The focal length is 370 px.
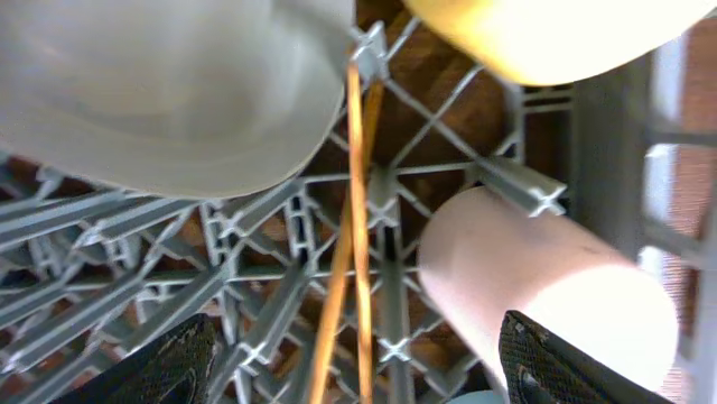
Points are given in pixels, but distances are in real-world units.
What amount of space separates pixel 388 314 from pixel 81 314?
0.514 feet

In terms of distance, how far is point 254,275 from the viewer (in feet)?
0.71

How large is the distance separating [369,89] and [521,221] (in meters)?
0.10

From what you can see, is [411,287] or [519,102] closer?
[519,102]

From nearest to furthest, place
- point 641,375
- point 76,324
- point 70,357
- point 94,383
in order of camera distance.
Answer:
point 94,383 → point 641,375 → point 76,324 → point 70,357

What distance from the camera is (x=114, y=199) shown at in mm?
206

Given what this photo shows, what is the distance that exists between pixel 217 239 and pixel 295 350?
86mm

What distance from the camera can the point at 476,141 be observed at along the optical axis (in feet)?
0.64

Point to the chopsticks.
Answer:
(357, 225)

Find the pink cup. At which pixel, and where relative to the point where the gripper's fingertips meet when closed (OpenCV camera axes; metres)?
(538, 279), offset (0.055, -0.010, 0.015)

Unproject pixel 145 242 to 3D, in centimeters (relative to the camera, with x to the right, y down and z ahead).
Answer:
(-13.2, 2.5, 22.3)

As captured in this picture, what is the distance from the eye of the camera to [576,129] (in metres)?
0.18

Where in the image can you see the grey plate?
(157,91)

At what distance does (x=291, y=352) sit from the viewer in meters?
0.23

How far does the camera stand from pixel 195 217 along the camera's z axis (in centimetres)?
21.5

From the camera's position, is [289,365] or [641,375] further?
[289,365]

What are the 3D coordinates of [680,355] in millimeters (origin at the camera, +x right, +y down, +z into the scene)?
(114, 54, 128)

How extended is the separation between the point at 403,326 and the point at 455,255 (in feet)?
0.12

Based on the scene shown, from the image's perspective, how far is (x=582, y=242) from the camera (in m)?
0.12

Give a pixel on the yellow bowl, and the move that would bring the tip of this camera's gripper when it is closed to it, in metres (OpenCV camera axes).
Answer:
(538, 33), offset (0.049, -0.079, 0.002)

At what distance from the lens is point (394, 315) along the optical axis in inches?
5.80
